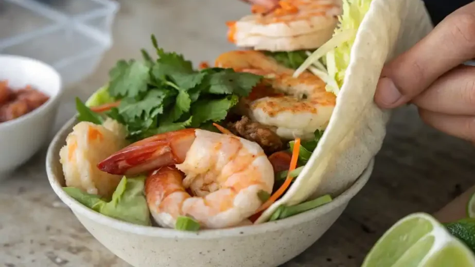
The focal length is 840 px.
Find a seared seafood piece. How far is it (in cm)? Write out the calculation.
Pixel: (205, 179)
Opposite edges: (117, 166), (273, 179)
Apparent span = sqrt((273 - 117)**2 + (179 - 166)**2) = 157 px
Real span ~ 6.3 cm
Depth = focal length * real span / apparent span = 840 * 6.3 / 157 = 33.7 cm
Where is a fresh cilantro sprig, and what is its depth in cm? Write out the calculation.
Pixel: (173, 93)
Opposite edges: (110, 95), (251, 89)
Apparent span = sqrt((251 - 110)**2 + (95 - 89)**2) = 141 px
Real span ~ 6.4 cm
Depth = focal length * real span / apparent span = 840 * 6.4 / 141 = 38.1 cm
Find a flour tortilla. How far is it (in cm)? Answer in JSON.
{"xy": [357, 92], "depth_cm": 34.2}
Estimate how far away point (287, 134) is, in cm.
36.5
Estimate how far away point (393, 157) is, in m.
0.458
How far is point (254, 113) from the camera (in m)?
0.371
